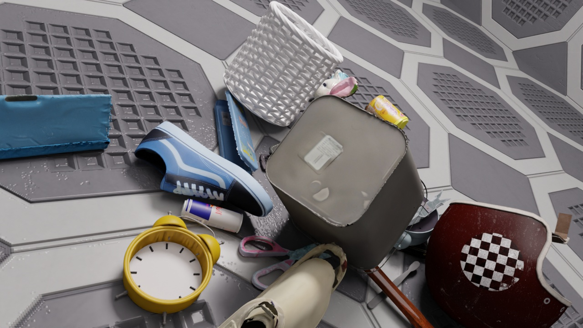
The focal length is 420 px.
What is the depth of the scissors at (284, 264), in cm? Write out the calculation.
Edge pixels: (238, 246), (316, 246)
Physical span across the line of sight: about 12.6 cm
Span in the image = 316 - 238 = 78 px
Depth = focal length * physical span / span in the image = 420 * 12.6 / 78 = 67.8 cm
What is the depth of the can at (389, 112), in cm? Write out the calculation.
Edge pixels: (370, 101), (408, 122)
Physical span across the line of sight: about 11.4 cm
Span in the image = sqrt((408 - 370)^2 + (122 - 101)^2) = 43 px
Depth = focal length * physical span / span in the image = 420 * 11.4 / 43 = 111.3 cm
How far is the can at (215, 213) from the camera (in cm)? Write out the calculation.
Edge pixels: (183, 207), (241, 224)
Physical span across the line of sight: about 9.8 cm
Span in the image = sqrt((241 - 183)^2 + (224 - 207)^2) = 60 px
Depth = focal length * physical span / span in the image = 420 * 9.8 / 60 = 68.6 cm
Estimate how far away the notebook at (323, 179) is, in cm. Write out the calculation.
Edge pixels: (267, 176), (381, 177)
Physical span across the line of sight: about 22.1 cm
Span in the image = sqrt((381 - 267)^2 + (177 - 176)^2) = 114 px
Depth = focal length * physical span / span in the image = 420 * 22.1 / 114 = 81.4 cm
